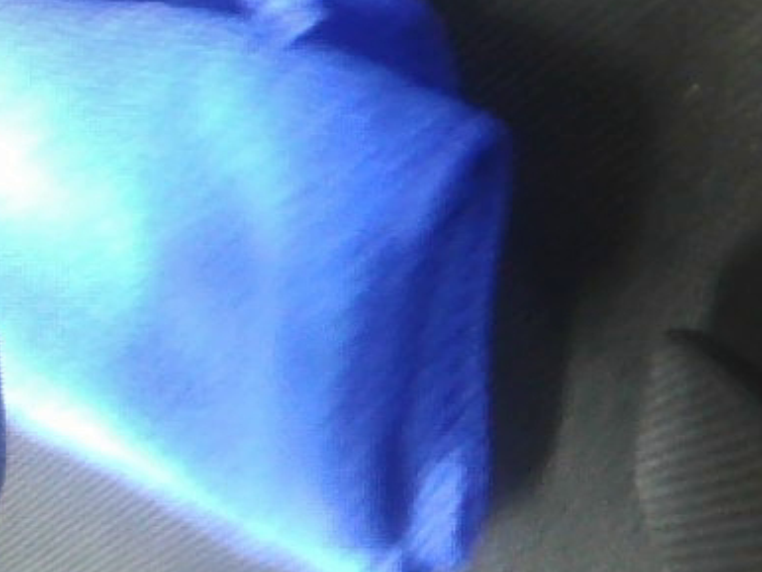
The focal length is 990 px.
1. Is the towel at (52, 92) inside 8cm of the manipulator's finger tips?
yes
